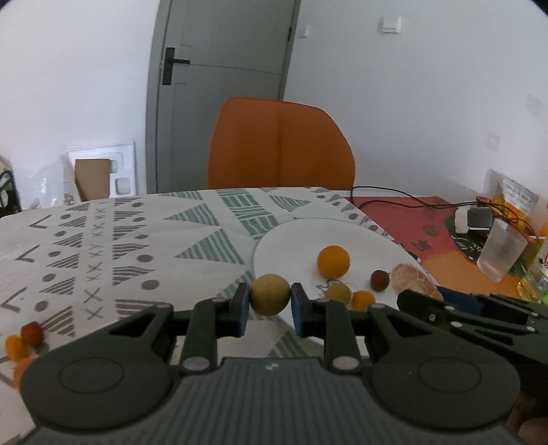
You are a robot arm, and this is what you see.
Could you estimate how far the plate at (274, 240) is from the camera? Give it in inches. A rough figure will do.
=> 11 inches
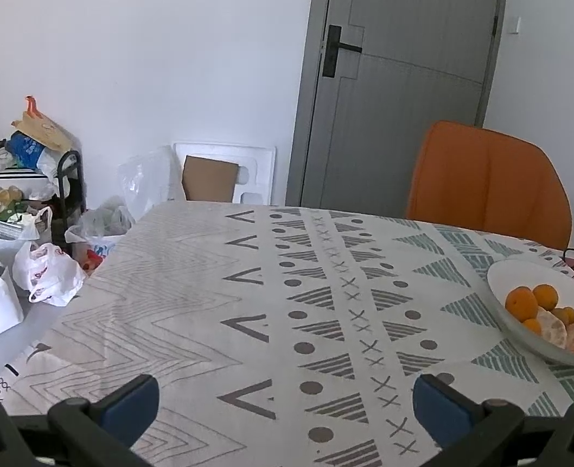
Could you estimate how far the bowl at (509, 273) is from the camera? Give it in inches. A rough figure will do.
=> 18 inches
